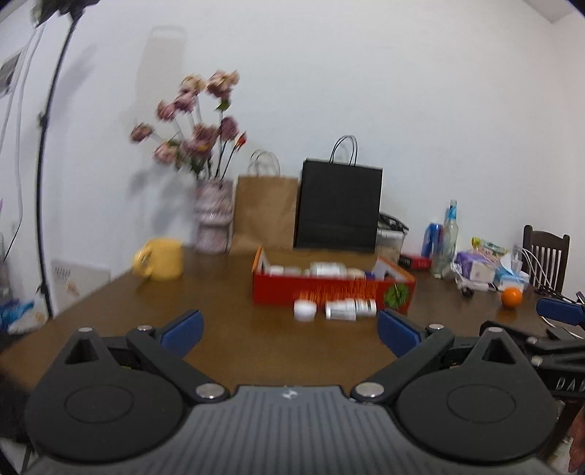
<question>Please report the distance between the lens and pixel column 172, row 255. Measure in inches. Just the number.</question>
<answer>23.2</answer>
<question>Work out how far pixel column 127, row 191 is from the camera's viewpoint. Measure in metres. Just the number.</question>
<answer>0.935</answer>
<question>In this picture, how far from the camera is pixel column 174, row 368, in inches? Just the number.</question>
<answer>2.6</answer>
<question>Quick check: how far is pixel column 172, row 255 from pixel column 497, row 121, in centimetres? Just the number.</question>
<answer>137.6</answer>
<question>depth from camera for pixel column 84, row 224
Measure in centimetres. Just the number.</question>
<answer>95.4</answer>
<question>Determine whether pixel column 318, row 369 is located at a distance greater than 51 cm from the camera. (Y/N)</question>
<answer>N</answer>
